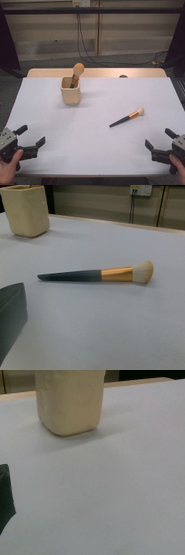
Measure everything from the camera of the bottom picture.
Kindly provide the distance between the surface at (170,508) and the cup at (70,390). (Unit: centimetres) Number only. 18.4
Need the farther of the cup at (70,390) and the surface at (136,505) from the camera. cup at (70,390)
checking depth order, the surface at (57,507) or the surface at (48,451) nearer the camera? surface at (57,507)
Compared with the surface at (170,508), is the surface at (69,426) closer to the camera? No.
